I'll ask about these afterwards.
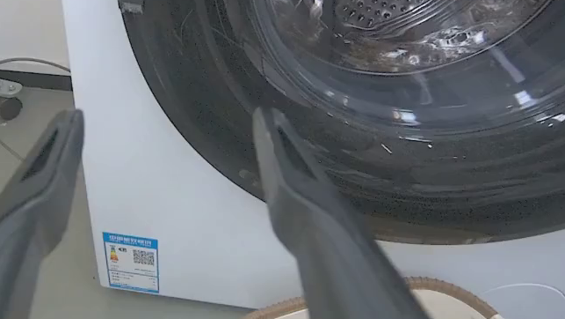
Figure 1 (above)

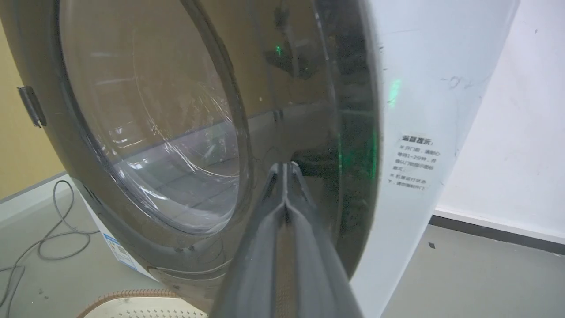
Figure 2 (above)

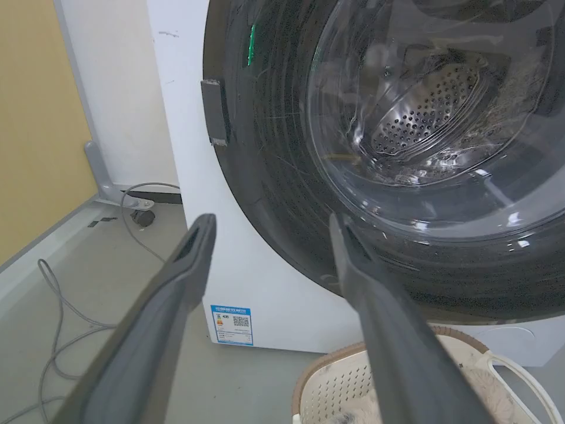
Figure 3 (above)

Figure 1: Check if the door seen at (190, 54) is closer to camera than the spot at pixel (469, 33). yes
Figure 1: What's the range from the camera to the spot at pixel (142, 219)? approximately 486 millimeters
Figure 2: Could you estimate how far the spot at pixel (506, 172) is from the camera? approximately 601 millimeters
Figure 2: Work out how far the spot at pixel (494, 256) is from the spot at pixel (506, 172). approximately 276 millimeters
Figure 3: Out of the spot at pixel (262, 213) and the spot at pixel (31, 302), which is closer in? the spot at pixel (262, 213)
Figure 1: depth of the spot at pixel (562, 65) approximately 404 millimeters
